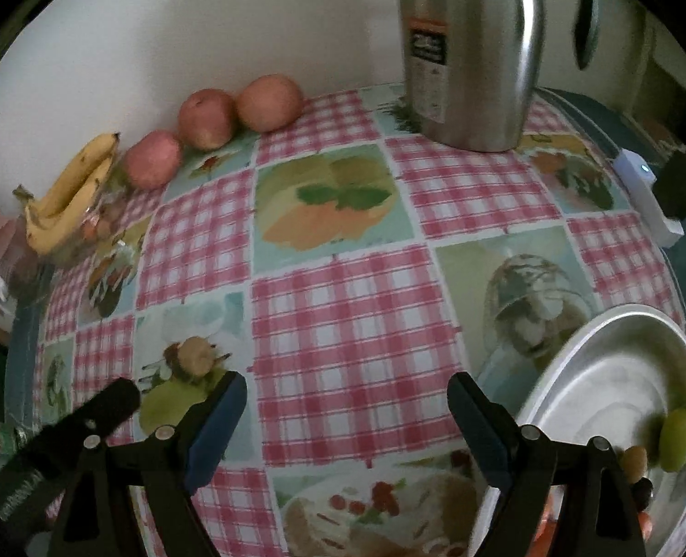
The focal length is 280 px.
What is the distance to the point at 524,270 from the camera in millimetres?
158

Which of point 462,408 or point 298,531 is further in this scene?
point 298,531

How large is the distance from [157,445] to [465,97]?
0.897 feet

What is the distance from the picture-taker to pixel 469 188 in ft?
0.64

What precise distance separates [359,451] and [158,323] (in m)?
0.18

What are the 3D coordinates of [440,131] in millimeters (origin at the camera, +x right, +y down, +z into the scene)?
(86, -133, 216)

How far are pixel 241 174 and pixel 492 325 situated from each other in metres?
0.24

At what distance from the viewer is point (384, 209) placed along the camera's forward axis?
7.73 inches

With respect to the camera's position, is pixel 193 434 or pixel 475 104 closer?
pixel 193 434

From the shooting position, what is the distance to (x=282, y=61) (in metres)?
0.25

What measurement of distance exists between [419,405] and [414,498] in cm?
5.4

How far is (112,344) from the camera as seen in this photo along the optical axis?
18.9 centimetres

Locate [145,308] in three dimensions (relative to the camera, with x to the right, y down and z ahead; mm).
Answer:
(-170, 23, 197)

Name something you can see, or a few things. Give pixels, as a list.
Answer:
- metal plate [612, 364]
- steel flask [470, 62]
- green fruit [678, 438]

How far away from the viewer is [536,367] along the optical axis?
5.16 inches

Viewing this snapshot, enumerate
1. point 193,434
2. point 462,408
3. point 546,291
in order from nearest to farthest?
point 193,434 < point 462,408 < point 546,291

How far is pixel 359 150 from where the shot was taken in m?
0.23

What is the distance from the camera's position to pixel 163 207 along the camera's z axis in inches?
9.99
